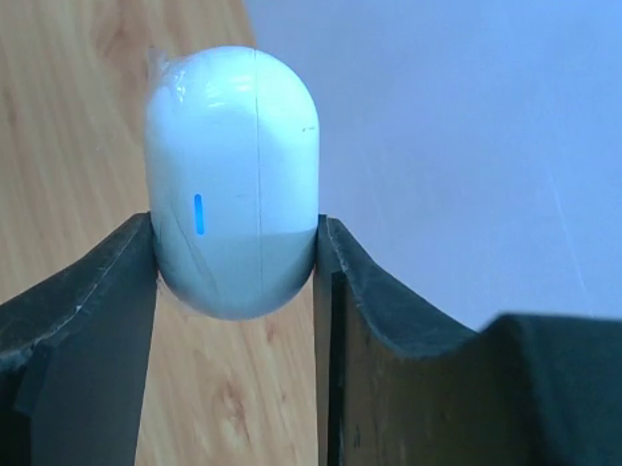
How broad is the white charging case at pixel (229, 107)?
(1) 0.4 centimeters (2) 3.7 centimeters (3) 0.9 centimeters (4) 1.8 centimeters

2

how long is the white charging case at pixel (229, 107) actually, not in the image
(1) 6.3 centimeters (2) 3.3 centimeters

1

